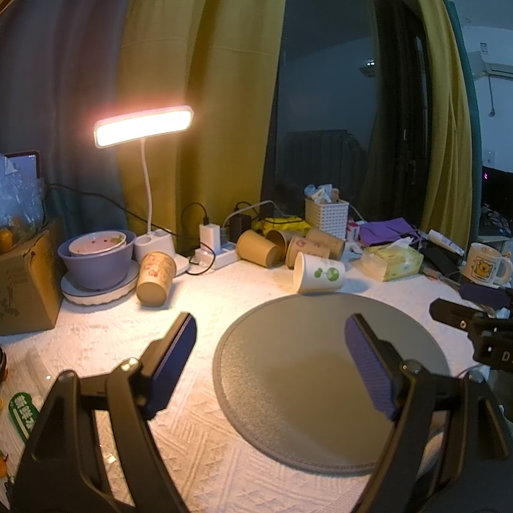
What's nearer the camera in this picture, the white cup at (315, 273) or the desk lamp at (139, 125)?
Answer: Going with the desk lamp.
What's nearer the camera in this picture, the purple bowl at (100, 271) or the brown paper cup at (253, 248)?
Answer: Going with the purple bowl.
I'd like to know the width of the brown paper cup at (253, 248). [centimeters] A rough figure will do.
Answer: Probably around 6 cm.
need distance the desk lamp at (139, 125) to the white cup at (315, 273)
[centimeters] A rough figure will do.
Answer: Roughly 36 cm.
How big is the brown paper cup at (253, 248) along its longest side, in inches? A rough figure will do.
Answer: Roughly 4 in.
